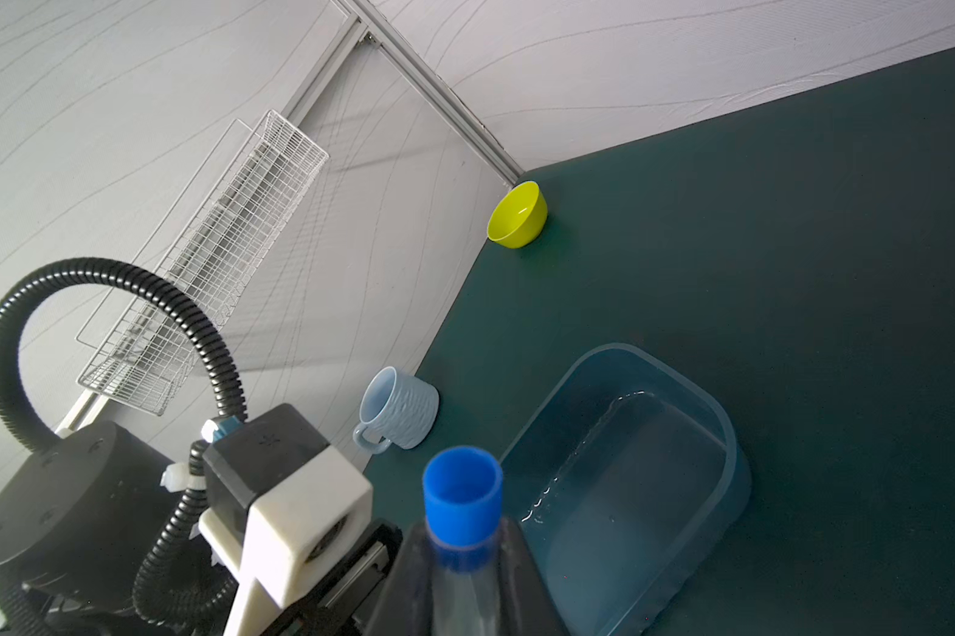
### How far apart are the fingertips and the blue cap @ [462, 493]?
2.3 cm.

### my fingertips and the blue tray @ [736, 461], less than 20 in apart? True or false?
True.

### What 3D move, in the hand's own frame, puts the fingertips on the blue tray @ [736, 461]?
Right by 17.5 cm / down by 10.5 cm / forward by 13.1 cm.

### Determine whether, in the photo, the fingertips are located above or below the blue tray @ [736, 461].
Below.

